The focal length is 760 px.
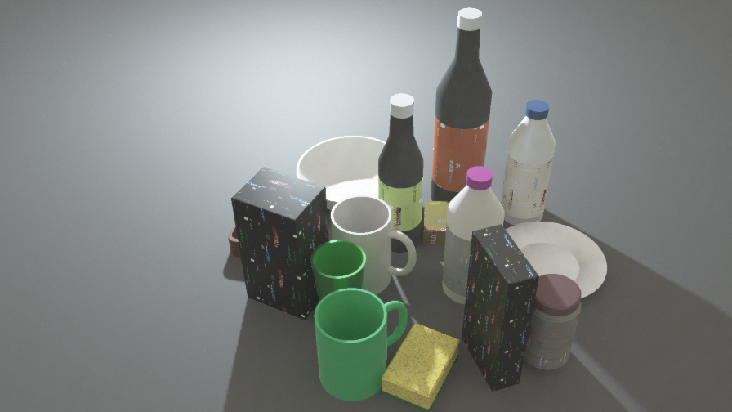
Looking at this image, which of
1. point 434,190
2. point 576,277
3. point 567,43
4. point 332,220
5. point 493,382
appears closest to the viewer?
point 493,382

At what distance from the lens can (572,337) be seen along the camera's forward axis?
87.6cm

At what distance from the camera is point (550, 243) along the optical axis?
3.500 ft

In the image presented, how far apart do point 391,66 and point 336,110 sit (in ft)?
0.60

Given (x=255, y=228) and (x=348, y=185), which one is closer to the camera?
(x=255, y=228)

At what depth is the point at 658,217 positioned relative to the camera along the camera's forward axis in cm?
111.1

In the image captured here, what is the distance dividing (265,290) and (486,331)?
0.958 feet

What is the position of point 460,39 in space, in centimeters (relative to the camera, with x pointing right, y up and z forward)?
(12.1, 21.4, 97.5)

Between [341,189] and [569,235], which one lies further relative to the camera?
[341,189]

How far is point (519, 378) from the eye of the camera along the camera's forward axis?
881 millimetres

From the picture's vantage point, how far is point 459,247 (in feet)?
3.05

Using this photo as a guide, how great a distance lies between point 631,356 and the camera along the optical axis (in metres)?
0.92

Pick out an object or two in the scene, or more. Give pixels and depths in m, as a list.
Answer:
- mug [354,359]: 0.827 m
- bottle [528,166]: 1.031 m
- jar [553,321]: 0.844 m

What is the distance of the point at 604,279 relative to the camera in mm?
997

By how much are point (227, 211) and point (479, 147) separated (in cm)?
38.5

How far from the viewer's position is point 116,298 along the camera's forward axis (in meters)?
1.00

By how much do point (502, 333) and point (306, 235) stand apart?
25.4cm

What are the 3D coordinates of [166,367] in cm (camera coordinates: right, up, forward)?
(-24.1, -19.5, 91.6)
